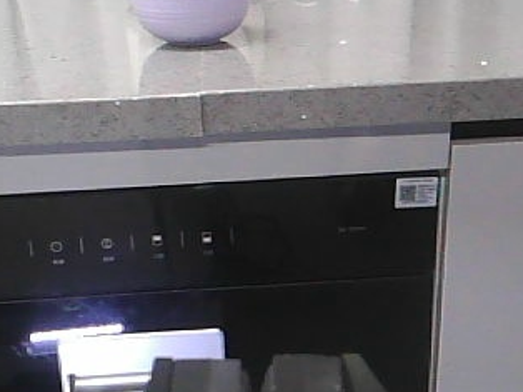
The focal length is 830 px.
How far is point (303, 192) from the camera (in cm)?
77.3
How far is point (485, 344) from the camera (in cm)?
84.7
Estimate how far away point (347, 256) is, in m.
0.800
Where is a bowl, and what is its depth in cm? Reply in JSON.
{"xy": [192, 12], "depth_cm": 83.8}
